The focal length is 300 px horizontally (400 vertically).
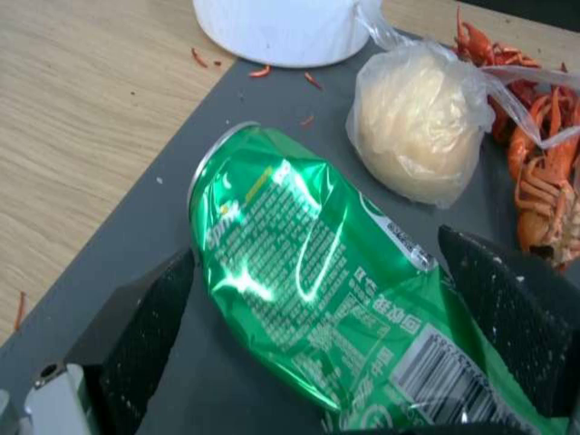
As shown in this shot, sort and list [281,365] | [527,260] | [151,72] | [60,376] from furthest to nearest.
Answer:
1. [151,72]
2. [281,365]
3. [527,260]
4. [60,376]

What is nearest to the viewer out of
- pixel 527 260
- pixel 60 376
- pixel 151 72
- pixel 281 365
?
pixel 60 376

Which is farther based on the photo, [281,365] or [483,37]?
[483,37]

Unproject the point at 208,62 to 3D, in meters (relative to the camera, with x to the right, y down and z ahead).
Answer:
(-0.072, -0.107, 0.264)

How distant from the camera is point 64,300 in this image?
141 mm

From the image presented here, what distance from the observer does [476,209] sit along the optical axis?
19.5 centimetres

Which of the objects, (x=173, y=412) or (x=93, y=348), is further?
(x=173, y=412)

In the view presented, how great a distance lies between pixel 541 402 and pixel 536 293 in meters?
0.020

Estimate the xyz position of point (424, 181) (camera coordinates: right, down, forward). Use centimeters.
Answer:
(8.0, -1.7, 17.1)

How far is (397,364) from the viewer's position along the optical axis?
0.310 feet

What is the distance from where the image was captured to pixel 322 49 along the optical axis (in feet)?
0.833

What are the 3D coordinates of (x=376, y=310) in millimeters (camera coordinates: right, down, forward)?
(31, 24, 104)

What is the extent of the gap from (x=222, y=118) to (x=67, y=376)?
181 mm

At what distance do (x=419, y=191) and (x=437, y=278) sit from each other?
3.27 inches

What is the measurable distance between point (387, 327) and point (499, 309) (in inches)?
1.30

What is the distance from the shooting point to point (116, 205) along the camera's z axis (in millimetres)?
175

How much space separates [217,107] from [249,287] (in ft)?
0.489

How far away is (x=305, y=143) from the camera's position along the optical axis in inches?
8.45

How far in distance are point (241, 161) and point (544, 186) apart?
0.174 meters

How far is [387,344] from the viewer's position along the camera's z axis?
0.322 ft

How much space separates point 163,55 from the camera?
0.264 metres

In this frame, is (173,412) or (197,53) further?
(197,53)

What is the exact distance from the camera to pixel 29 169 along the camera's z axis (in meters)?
0.184
